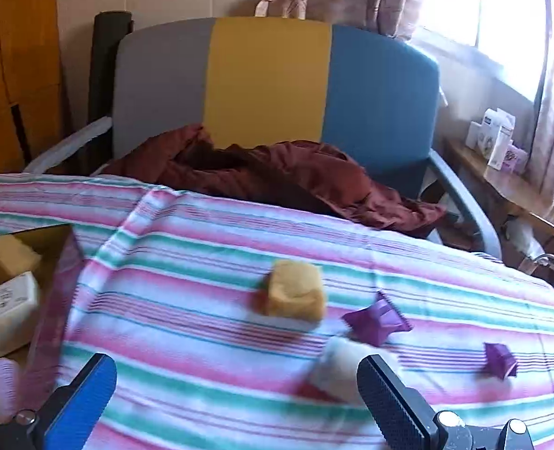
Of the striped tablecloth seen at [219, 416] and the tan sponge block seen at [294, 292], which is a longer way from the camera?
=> The tan sponge block
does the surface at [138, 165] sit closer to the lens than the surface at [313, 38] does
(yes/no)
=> Yes
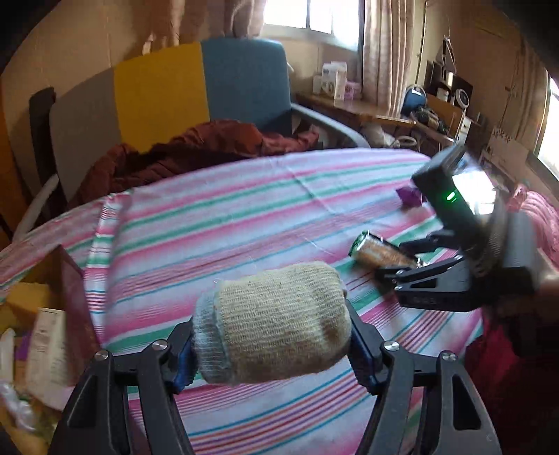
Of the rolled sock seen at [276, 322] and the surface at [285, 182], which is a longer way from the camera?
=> The surface at [285, 182]
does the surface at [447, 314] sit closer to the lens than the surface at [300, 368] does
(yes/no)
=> No
